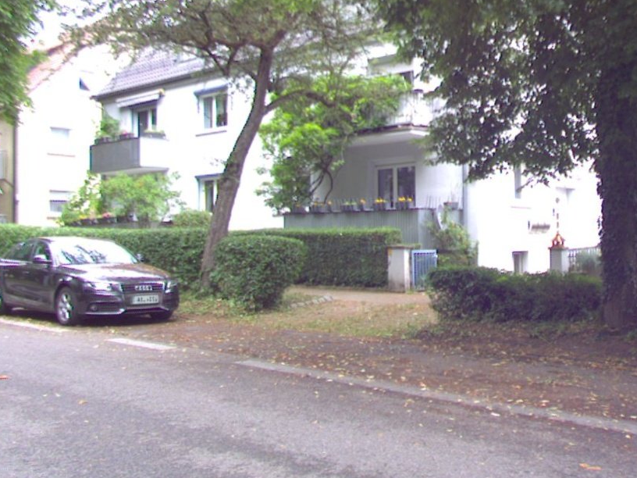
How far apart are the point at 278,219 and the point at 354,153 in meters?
2.89

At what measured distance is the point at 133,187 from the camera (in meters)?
26.6

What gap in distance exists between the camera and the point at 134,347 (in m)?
10.8

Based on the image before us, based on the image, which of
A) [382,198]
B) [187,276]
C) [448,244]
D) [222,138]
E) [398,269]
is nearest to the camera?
[187,276]

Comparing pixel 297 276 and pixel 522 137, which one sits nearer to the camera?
pixel 522 137

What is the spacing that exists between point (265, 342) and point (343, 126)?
35.3 ft

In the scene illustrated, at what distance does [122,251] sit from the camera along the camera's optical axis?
1508 centimetres

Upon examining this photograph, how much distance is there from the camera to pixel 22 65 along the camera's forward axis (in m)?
29.5

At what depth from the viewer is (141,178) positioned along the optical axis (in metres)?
30.7

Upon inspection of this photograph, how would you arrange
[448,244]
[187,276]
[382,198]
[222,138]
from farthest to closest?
[222,138] > [382,198] > [448,244] > [187,276]

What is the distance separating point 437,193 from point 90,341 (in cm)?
1128

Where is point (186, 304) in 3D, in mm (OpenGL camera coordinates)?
(-2402, -1193, -15370)

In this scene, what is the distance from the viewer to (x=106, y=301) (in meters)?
13.0

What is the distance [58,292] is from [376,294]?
7.23 meters

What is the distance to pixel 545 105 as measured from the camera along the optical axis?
11.1 metres

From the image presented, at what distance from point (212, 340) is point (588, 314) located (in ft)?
17.3

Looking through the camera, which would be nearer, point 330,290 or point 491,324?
point 491,324

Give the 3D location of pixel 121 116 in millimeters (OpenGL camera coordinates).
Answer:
(-7402, 4595, -31644)

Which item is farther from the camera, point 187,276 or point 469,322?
point 187,276

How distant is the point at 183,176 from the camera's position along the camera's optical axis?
2885 cm

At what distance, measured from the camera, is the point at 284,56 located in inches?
609

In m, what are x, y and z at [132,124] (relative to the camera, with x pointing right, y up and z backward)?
(-6.94, 4.28, -31.29)

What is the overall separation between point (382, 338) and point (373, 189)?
11.7 metres
